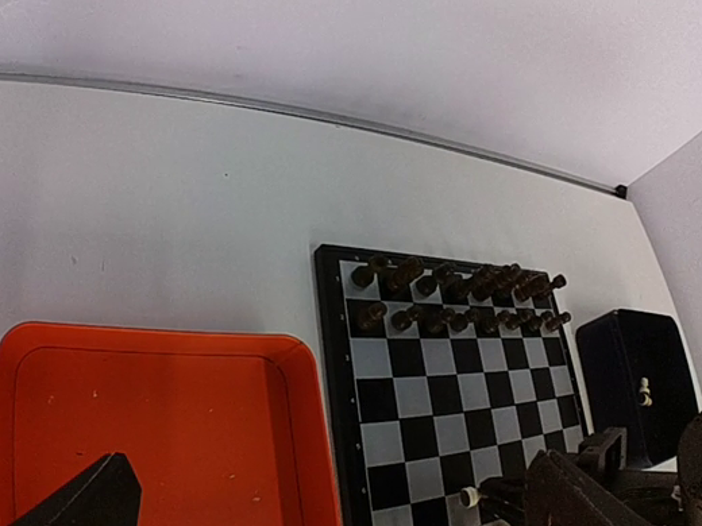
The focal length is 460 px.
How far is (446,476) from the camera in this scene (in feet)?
1.05

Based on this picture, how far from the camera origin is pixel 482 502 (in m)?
0.31

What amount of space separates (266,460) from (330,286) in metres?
0.14

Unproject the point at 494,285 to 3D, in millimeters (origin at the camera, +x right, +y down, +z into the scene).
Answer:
(131, 21, 407)

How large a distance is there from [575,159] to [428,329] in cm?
48.2

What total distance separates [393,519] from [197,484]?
0.446ft

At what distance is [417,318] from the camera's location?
1.226 ft

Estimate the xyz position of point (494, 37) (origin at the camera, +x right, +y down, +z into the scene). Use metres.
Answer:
(0.153, -0.236, 0.427)

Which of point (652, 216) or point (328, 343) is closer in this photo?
point (328, 343)

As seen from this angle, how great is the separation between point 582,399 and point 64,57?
63.4cm

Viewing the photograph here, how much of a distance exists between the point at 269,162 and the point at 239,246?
0.09m

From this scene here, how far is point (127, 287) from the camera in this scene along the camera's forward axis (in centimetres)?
29.2

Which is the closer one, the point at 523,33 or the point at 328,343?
the point at 328,343

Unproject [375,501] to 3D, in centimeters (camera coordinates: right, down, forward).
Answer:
(1.9, 16.4, 28.9)

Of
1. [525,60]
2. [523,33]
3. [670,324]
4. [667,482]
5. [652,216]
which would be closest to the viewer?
[667,482]

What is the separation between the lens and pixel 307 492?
0.27 m

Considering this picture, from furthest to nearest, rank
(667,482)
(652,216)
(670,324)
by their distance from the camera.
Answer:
(652,216) > (670,324) > (667,482)

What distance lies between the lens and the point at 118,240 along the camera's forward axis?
302 mm

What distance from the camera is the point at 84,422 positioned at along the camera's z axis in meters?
0.24

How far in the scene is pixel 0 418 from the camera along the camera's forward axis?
18.5 centimetres

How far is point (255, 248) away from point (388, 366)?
13.6 centimetres

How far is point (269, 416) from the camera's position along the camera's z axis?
29.7 cm

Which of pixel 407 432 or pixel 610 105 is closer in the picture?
pixel 407 432
